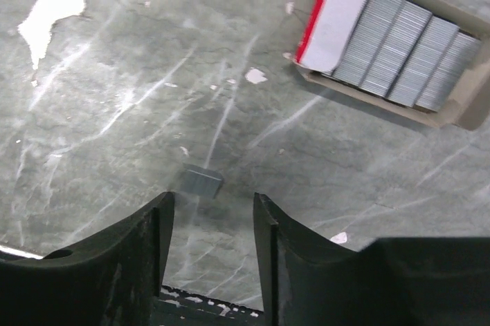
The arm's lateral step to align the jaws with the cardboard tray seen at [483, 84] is 11.0cm to the right.
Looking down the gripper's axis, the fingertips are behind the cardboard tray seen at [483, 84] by 2.0cm.
